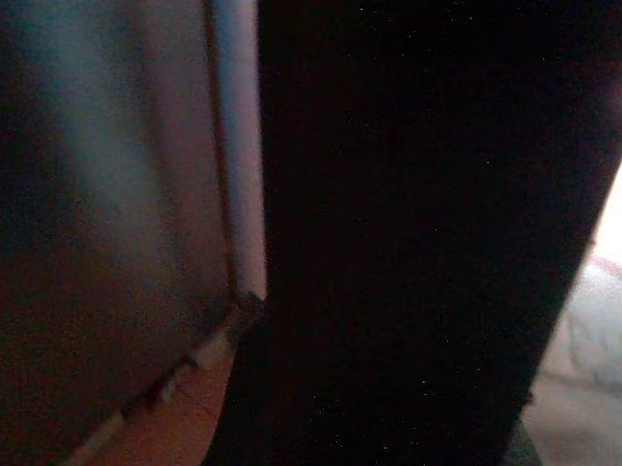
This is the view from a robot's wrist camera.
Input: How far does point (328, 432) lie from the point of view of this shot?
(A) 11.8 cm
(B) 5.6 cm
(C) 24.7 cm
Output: (B)
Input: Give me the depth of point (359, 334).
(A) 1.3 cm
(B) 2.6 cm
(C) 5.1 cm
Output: (C)
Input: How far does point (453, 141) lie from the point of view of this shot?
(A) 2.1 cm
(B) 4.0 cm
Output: (B)
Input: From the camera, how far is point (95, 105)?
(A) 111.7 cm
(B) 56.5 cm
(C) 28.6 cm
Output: (B)
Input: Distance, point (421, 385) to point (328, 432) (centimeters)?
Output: 1.5 cm
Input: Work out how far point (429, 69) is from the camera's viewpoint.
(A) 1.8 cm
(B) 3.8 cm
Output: (B)
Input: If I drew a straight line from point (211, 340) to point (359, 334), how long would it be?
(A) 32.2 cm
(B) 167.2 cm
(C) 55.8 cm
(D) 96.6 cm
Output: (D)
